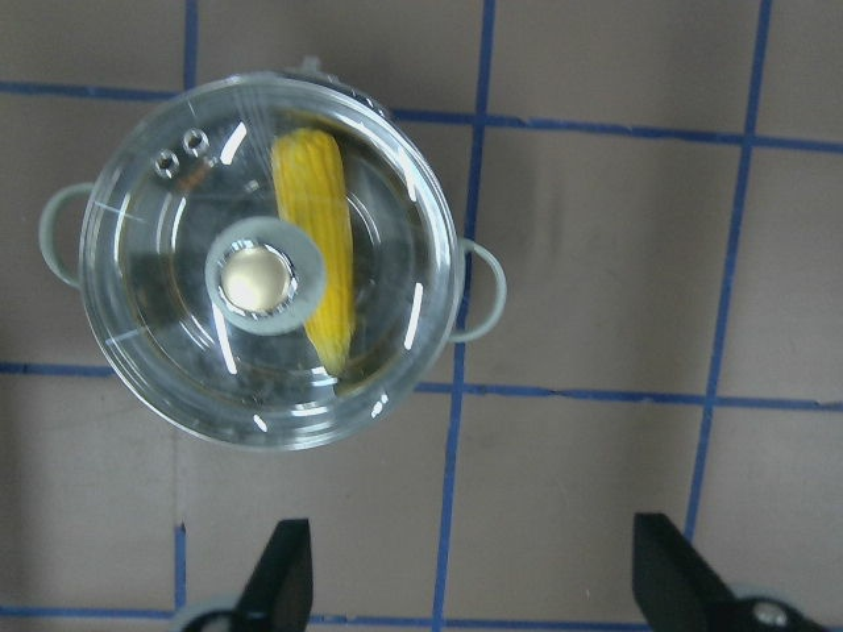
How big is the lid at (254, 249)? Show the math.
Actual size ≈ 24.1 cm
Edge pixels: (138, 126), (398, 400)
Size in pixels = √((398 - 138)² + (400 - 126)²) = 378 px
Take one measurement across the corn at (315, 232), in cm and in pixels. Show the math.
Actual size ≈ 17.8 cm
Edge pixels: (301, 129), (336, 374)
Size in pixels = √((336 - 301)² + (374 - 129)²) = 247 px
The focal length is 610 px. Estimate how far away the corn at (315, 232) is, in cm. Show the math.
Depth = focal length · actual size / size in pixels = 610 · 17.8 / 247 = 44.0 cm
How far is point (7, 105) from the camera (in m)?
0.502
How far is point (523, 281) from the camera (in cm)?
54.7
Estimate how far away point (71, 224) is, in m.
0.520
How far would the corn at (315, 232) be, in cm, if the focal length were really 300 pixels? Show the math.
Depth = focal length · actual size / size in pixels = 300 · 17.8 / 247 = 21.6 cm
